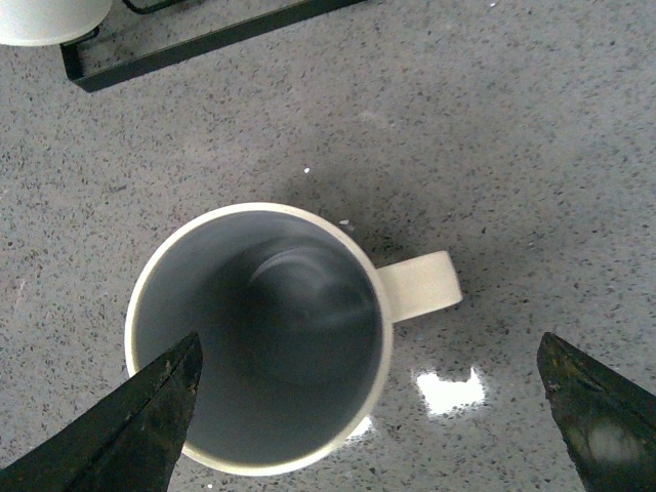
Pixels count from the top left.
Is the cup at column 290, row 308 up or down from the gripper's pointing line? Go down.
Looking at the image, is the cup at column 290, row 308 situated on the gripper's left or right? Left for the cup at column 290, row 308.
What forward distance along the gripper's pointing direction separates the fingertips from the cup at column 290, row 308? About 9.6 cm.
